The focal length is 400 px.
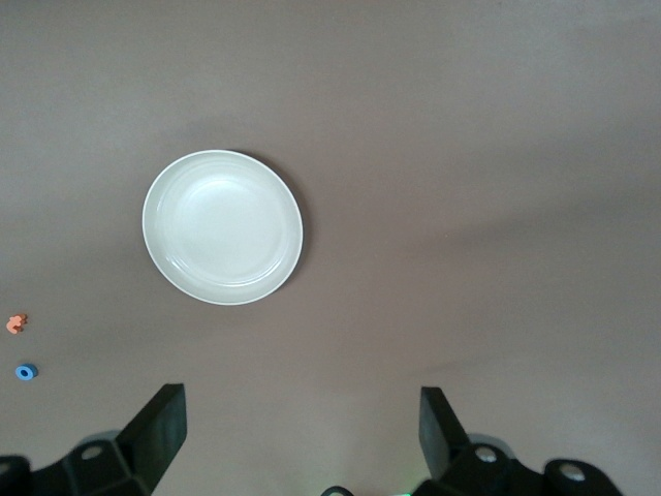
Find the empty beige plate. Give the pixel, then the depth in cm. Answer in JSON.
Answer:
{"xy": [223, 226], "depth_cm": 51.0}

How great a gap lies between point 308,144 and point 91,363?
0.46 meters

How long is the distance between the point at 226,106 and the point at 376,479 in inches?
23.72

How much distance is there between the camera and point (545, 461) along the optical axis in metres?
0.62

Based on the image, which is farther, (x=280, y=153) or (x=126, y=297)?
(x=126, y=297)

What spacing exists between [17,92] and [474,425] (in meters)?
0.76

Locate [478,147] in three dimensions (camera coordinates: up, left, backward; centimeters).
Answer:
(12.3, -17.4, -47.7)

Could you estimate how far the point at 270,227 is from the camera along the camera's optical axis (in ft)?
1.66

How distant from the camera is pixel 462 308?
542mm

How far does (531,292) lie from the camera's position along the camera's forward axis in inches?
20.98

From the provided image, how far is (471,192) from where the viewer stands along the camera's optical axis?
494 millimetres

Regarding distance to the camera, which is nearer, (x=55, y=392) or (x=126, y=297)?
(x=126, y=297)

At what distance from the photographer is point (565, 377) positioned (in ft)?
1.88

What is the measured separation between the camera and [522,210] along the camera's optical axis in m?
0.50

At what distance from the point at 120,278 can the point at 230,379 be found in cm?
21.2

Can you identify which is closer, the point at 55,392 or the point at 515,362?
the point at 515,362

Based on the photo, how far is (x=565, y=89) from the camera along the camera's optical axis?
0.45 metres

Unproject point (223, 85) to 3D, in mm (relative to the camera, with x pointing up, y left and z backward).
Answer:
(191, 127, -463)
